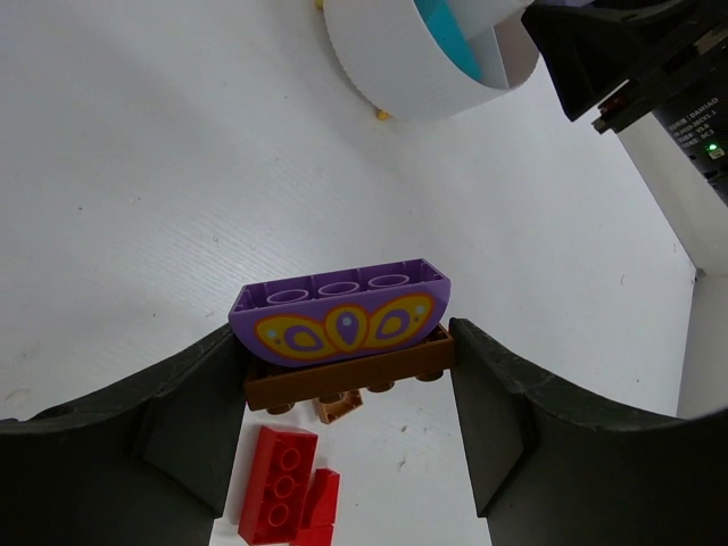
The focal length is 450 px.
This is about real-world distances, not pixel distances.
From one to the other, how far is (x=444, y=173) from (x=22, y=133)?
300 mm

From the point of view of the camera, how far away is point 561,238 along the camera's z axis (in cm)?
51.8

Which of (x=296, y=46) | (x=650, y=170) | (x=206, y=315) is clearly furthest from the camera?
(x=650, y=170)

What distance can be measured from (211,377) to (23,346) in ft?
0.537

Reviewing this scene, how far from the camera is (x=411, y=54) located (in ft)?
0.874

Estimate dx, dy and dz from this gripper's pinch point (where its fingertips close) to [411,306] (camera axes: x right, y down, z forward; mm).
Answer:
(18, -9, -24)

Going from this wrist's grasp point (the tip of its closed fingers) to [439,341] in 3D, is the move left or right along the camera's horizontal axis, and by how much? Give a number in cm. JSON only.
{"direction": "right", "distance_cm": 2.7}

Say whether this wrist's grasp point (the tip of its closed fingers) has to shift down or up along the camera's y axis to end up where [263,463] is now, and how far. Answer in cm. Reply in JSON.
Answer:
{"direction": "down", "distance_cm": 9.3}

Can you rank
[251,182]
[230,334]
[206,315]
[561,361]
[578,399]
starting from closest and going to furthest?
[578,399], [230,334], [206,315], [251,182], [561,361]

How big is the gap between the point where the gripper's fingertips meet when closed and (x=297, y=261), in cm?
16.1

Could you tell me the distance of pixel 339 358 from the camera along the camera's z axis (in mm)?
126

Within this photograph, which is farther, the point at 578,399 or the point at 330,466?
the point at 330,466

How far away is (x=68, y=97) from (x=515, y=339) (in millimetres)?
410

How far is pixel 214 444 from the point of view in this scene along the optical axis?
0.109 m

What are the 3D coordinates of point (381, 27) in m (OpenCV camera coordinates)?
(0.009, -0.151, 0.265)

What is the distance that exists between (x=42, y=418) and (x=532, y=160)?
501mm

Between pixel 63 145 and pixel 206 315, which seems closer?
pixel 63 145

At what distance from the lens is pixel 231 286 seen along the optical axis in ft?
0.898

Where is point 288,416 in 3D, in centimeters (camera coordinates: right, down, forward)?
(-5.2, 9.1, 29.3)

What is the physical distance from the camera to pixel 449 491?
0.384 m

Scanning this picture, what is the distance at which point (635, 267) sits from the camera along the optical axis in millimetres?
645

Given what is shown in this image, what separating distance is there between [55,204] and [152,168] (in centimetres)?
5.2

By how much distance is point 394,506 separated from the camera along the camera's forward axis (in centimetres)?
34.5

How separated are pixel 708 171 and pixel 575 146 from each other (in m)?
0.317

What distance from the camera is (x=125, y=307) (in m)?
0.238

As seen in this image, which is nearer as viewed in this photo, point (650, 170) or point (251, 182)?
point (251, 182)

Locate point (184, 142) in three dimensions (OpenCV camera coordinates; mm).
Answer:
(-107, -80, 260)
